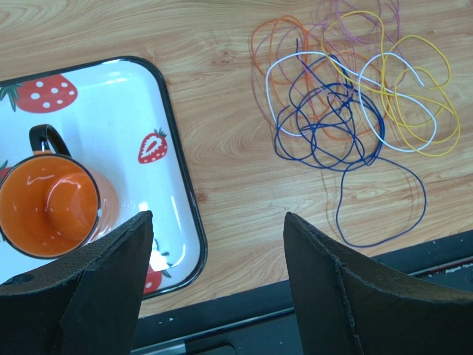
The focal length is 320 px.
Does the strawberry-print tray at (100, 100) sit left of your fingertips?
(A) No (B) Yes
(B)
Holding the orange mug at (56, 201) in place, does the gripper have to shift left to align with it horizontally?
(A) No (B) Yes
(B)
Is the strawberry-print tray at (100, 100) located up or down from the orange mug at (56, 201), as seen in the picture?
(A) up (B) down
(A)
